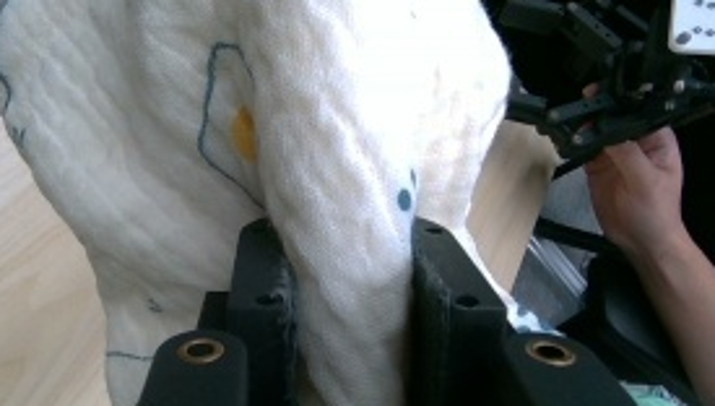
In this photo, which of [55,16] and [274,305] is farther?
[55,16]

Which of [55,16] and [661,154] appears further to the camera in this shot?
[661,154]

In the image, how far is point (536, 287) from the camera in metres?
1.679

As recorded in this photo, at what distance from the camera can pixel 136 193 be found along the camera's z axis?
0.096 metres

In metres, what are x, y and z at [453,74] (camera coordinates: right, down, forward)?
(0.017, -0.023, 0.103)

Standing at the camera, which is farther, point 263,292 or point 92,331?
point 92,331

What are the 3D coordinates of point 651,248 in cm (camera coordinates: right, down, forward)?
(23.7, 3.8, 48.9)

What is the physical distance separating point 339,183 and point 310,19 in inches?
0.95

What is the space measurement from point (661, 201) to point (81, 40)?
0.459 meters

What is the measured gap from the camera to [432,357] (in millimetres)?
79

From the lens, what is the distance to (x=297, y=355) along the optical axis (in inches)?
3.36

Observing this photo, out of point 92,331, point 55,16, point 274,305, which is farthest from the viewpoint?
point 92,331

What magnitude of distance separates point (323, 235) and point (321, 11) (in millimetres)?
32

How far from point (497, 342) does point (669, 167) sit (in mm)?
434

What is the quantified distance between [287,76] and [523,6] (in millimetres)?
397

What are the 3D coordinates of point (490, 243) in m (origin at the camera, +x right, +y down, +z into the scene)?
(0.103, 0.032, 0.458)

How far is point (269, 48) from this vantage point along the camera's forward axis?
0.269 ft

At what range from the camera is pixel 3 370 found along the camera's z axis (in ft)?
0.714

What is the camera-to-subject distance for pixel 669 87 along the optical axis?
38.0 cm

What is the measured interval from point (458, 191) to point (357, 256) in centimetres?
3.8

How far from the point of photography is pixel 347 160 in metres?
0.083

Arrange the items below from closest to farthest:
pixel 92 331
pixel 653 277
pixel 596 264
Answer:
pixel 92 331, pixel 653 277, pixel 596 264

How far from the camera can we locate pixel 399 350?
0.086 m
